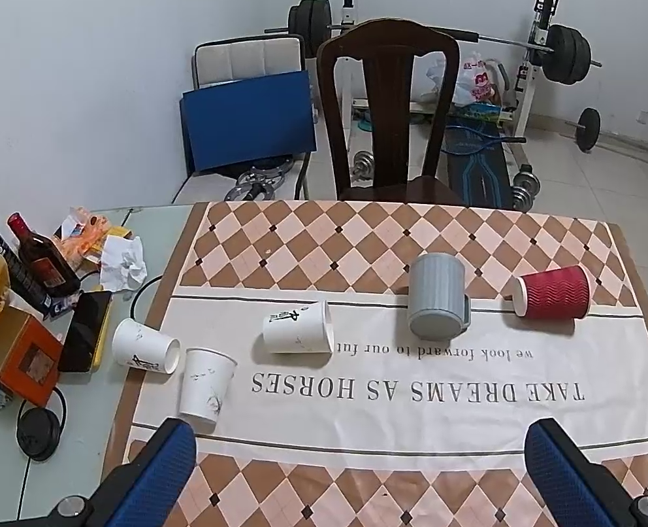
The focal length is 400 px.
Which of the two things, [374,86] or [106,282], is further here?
[374,86]

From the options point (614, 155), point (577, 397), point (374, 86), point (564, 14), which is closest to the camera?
point (577, 397)

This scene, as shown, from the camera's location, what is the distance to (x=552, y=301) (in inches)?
19.66

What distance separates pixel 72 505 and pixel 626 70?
280.0cm

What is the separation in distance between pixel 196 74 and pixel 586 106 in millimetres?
2224

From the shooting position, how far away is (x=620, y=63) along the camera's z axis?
171.1 cm

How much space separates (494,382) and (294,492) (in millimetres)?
294

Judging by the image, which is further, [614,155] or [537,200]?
[614,155]

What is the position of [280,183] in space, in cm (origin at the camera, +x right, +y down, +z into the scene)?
(-13.7, -25.0, 123.9)

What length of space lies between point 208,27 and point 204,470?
143.7cm

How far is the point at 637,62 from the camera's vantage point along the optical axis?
165.6 centimetres

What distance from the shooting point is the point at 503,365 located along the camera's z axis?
19.71 inches

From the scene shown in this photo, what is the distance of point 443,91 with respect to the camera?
107.1cm

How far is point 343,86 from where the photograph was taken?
2181 mm

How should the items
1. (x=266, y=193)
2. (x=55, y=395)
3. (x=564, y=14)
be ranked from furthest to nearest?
(x=564, y=14) > (x=266, y=193) > (x=55, y=395)

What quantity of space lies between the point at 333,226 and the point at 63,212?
565 millimetres

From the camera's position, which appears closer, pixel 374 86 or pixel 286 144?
pixel 374 86

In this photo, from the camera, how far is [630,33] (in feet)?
5.05

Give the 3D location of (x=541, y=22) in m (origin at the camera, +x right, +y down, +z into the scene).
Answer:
(1.007, -1.204, 1.485)

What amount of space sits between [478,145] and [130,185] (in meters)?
1.49

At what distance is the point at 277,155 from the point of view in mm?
1309

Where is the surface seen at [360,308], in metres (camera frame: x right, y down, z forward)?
(0.052, 0.065, 0.578)

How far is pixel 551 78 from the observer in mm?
1630
